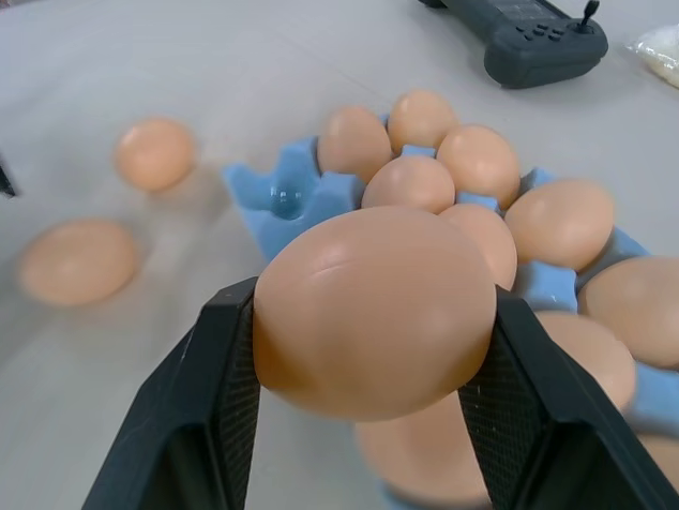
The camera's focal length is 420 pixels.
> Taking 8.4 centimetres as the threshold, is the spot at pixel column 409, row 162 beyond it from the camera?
Yes
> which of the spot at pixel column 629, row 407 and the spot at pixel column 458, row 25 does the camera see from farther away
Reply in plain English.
I think the spot at pixel column 458, row 25.
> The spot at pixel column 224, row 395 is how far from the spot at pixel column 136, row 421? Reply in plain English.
It's about 1.3 centimetres.
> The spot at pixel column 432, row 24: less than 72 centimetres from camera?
Yes
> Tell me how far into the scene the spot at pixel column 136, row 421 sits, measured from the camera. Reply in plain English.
Looks like 6.0 centimetres.
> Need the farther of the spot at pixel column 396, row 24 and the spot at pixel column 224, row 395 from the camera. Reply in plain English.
The spot at pixel column 396, row 24 lies farther out.
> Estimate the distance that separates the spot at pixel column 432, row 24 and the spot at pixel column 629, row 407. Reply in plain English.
They're about 37.5 centimetres apart.
